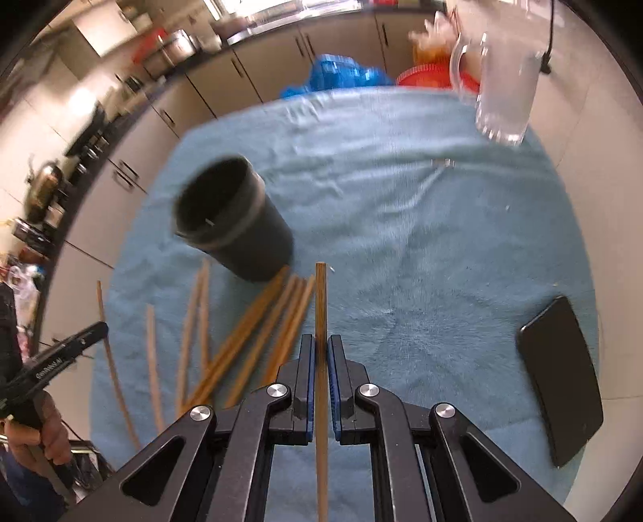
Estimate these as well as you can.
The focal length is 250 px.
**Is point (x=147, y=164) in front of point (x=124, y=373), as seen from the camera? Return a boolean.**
false

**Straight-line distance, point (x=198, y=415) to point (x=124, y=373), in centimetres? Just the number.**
31.9

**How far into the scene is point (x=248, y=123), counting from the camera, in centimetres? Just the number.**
38.0

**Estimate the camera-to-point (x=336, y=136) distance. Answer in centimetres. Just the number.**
30.0

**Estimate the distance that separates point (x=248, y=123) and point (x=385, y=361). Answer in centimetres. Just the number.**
44.1

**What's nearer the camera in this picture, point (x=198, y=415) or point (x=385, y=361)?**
point (x=198, y=415)

